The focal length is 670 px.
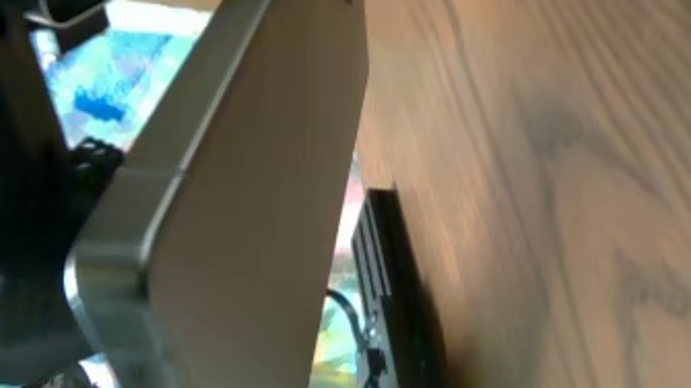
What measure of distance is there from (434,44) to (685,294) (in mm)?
282

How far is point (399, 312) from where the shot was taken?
16.86 inches

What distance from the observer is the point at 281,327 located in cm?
12.2

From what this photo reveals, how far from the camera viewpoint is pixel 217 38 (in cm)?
10.0

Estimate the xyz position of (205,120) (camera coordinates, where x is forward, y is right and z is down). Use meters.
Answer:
(0.085, -0.017, -0.009)

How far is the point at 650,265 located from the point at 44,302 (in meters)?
0.185

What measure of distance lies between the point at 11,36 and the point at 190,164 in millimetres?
102

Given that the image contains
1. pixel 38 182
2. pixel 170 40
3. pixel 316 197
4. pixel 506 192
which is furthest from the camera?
pixel 170 40

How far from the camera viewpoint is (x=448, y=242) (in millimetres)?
403

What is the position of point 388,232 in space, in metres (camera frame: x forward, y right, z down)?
(0.490, 0.032, 0.027)

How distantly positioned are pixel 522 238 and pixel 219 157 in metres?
0.248

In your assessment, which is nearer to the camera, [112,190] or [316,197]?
[112,190]

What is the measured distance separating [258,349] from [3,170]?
3.50 inches

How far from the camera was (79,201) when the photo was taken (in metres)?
0.176

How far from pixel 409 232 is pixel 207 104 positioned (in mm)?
392

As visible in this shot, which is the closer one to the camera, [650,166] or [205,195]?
[205,195]

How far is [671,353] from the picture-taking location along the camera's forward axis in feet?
0.699

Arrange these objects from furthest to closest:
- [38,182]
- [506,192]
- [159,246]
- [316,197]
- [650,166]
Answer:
[506,192] > [650,166] > [38,182] > [316,197] > [159,246]

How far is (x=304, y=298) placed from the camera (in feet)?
0.450

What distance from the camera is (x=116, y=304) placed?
72 millimetres

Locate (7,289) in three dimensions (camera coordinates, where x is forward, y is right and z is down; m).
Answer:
(0.155, -0.075, 0.021)

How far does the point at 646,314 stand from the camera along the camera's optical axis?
8.90 inches

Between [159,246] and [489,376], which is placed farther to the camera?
[489,376]
